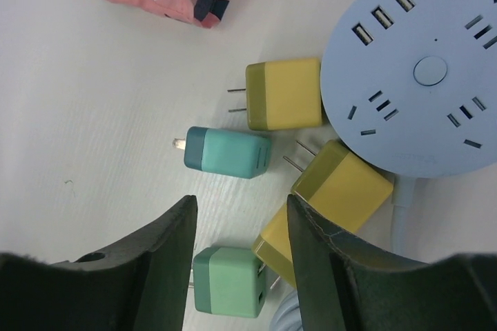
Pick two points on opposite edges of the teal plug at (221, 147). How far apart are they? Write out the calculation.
Actual size ≈ 2.6 cm
Edge pixels: (217, 173), (225, 130)
Apparent size = √((225 - 217)² + (173 - 130)²) = 44 px
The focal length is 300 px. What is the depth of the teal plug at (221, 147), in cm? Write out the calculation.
Distance = focal length · actual size / apparent size = 300 · 2.6 / 44 = 17.7 cm
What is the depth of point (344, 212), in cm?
16.8
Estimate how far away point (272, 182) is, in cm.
20.8
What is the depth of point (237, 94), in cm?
21.2
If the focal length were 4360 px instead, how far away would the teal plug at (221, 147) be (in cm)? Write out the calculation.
Distance = focal length · actual size / apparent size = 4360 · 2.6 / 44 = 257.6 cm
